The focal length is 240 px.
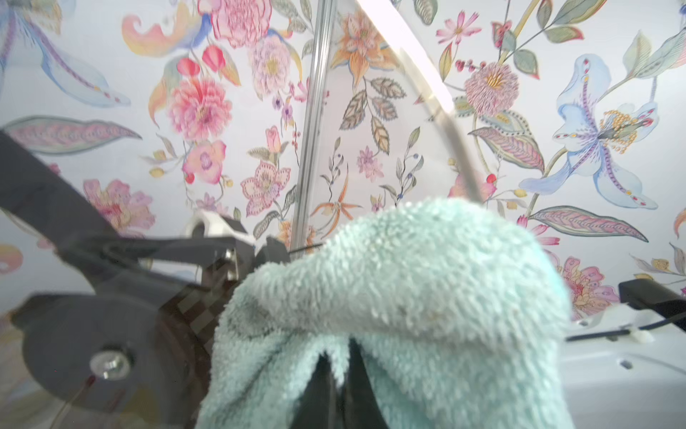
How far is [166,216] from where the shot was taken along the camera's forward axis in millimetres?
503

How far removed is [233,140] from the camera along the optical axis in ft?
1.884

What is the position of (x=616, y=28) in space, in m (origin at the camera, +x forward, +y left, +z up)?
(0.396, -0.457, 0.279)

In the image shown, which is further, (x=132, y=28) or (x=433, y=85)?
(x=433, y=85)

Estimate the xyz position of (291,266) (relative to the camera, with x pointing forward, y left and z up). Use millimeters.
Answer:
(79, 16, -17)

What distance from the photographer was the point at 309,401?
6.3cm

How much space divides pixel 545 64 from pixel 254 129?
627mm

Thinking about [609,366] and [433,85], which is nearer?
[609,366]

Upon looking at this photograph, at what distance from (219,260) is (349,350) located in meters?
0.098

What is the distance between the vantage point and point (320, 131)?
2.471 ft

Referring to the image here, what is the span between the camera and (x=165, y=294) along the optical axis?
0.106m

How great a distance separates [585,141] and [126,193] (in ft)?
2.752

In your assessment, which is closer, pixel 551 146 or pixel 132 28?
pixel 132 28

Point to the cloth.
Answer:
[409, 278]

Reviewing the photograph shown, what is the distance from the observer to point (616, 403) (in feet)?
0.471

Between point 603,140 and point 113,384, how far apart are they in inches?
26.63

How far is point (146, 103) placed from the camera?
41.8 centimetres

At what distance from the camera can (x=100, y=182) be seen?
40.1 centimetres
